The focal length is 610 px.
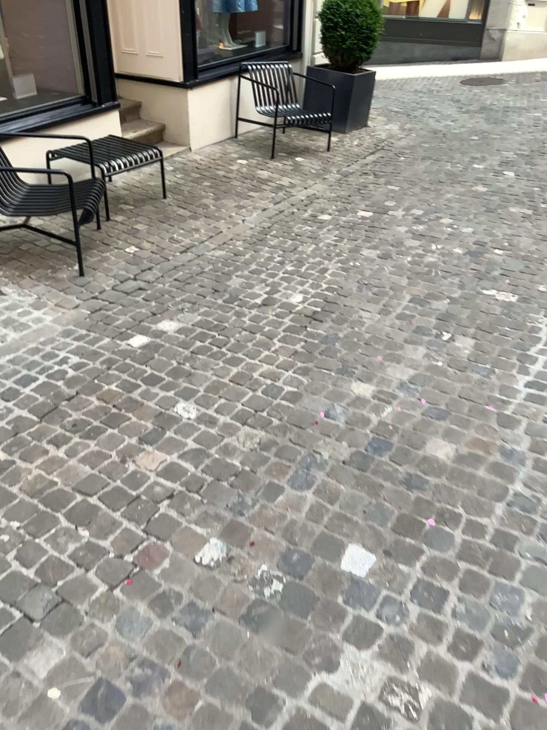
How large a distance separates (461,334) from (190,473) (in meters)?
1.56

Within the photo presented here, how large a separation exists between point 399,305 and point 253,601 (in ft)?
6.50

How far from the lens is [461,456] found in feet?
7.20

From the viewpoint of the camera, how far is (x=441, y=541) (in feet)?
6.11

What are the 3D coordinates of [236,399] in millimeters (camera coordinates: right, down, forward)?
(-149, 174, 2525)

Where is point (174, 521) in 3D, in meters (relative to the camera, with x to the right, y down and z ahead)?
(-0.32, 0.53, 1.95)

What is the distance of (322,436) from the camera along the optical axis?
2.31 metres

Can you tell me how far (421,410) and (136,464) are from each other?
3.69 feet

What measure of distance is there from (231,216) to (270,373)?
2136 mm

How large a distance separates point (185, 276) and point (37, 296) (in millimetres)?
830

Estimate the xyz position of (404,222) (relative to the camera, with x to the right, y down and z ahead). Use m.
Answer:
(0.96, -0.97, 4.41)

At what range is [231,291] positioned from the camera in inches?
135

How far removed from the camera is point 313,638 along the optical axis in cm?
159

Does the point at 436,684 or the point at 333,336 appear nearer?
the point at 436,684

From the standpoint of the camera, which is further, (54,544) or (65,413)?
(65,413)

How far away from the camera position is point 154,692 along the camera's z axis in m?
1.47

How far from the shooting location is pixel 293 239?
412 cm

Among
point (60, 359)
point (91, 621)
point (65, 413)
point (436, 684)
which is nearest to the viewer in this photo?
point (436, 684)

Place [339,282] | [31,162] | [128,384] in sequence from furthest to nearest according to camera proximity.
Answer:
1. [31,162]
2. [339,282]
3. [128,384]

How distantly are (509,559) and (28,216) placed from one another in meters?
3.58

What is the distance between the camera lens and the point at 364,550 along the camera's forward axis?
1840mm

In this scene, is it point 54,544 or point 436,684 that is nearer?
point 436,684

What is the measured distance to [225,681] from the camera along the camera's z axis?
4.90 ft
